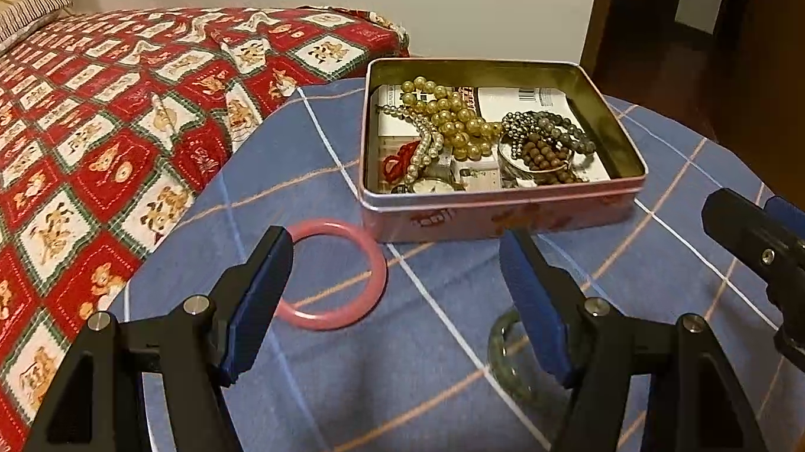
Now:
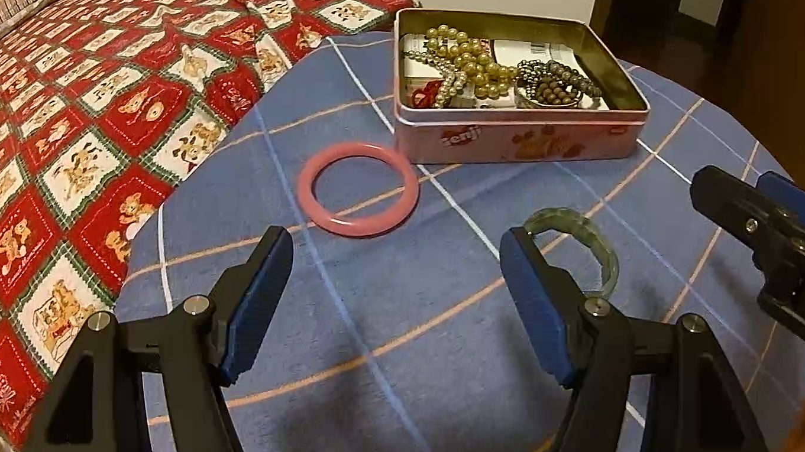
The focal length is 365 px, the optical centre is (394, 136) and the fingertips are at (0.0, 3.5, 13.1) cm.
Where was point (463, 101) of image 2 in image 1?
[439, 169]
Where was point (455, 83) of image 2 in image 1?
[430, 149]
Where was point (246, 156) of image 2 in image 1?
[208, 234]
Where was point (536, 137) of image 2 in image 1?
[517, 215]
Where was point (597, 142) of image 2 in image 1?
[587, 213]
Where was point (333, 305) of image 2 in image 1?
[295, 401]
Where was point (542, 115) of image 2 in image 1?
[524, 193]
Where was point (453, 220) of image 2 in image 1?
[423, 312]
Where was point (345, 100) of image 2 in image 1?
[312, 167]
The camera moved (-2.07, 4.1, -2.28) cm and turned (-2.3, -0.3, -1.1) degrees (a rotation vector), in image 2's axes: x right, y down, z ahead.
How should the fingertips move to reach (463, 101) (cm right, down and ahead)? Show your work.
Match in image 1: (439, 169)
Lens distortion: small
Corrected for the turn = (439, 169) rotated by (2.3, 0.3, 1.1) degrees = (440, 155)
Disparity in y = 155 − 101 = 54 px
Pixels from centre = 155 − 136 = 19 px
Depth = (focal length × move down − pixels from centre × move ahead) ÷ disparity = (365 × 4.1 − 19 × (-2.28)) ÷ 54 = (1496.5 − (-43.32)) ÷ 54 = 1539.82 ÷ 54 = 28.5 cm
Right of the camera = (x − centre x) × depth ÷ focal length = (463 − 394) × 28.5 ÷ 365 = 5.4 cm
Down from the camera = (y − centre y) × depth ÷ focal length = (101 − 136) × 28.5 ÷ 365 = -2.7 cm
From the fingertips = (right, down, depth) − fingertips = (5.4, -2.7, 28.5) − (0.0, 3.5, 13.1) = (5.4, -6.2, 15.4) cm
Would closing now pinch that exact spot? no
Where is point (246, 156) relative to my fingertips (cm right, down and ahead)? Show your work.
Match in image 1: (208, 234)
Lens distortion: too large to triangulate
Depth ≈ 24.7 cm
Right of the camera ≈ -10.7 cm
Down from the camera ≈ 1.5 cm
From the fingertips = (right, down, depth) − fingertips = (-10.7, 1.5, 24.7) − (0.0, 3.5, 13.1) = (-10.7, -2.0, 11.6) cm
Would closing now pinch that exact spot? no
